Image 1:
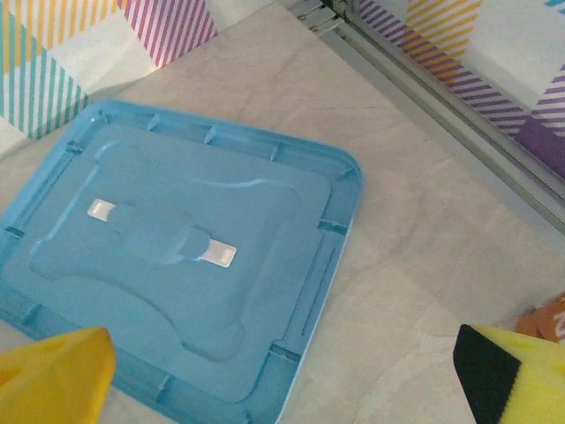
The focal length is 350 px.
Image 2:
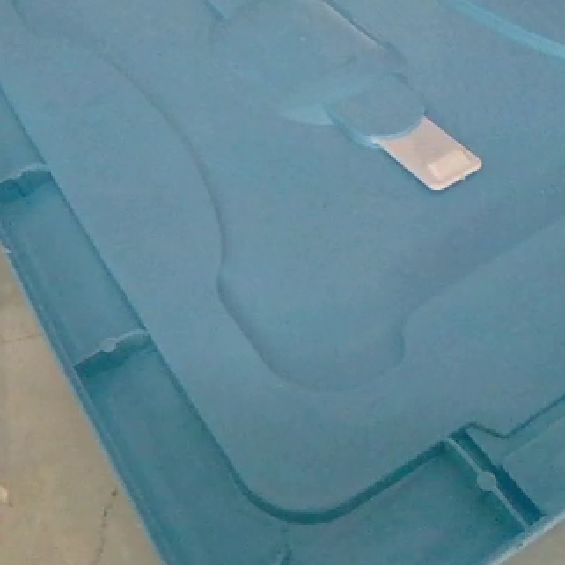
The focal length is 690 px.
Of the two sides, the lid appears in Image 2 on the right.
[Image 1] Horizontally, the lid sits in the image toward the left.
